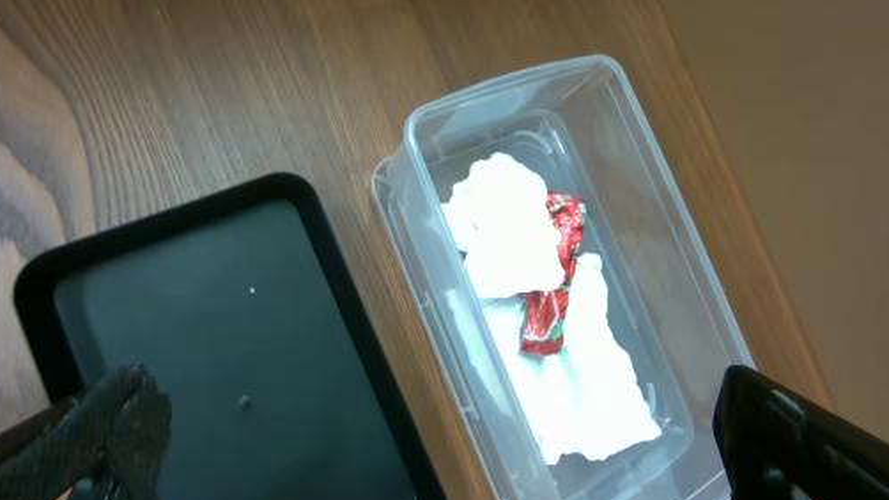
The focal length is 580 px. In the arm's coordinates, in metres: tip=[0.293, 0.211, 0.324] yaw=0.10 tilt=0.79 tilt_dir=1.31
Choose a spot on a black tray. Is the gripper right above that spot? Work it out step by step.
Black tray: at (206, 295)
Where the gripper would land: (278, 359)
Gap right in the image ≈ -0.051 m
Gap up in the image ≈ 0.042 m
Image right, in the arm's axes = (cos(yaw), sin(yaw)) = (cos(0.10), sin(0.10)) = (0.995, 0.100)
Image up, in the arm's axes = (-sin(yaw), cos(yaw)) = (-0.100, 0.995)
Move = gap right × image right + gap up × image up = -0.051 × (0.995, 0.100) + 0.042 × (-0.100, 0.995) = (-0.055, 0.037) m
New position = tip + move = (0.293, 0.211) + (-0.055, 0.037) = (0.238, 0.248) m
Length of the move = √((-0.055)² + 0.037²) = 0.066 m
Lined up (within 0.02 m)? 0.066 ≥ 0.02, so no
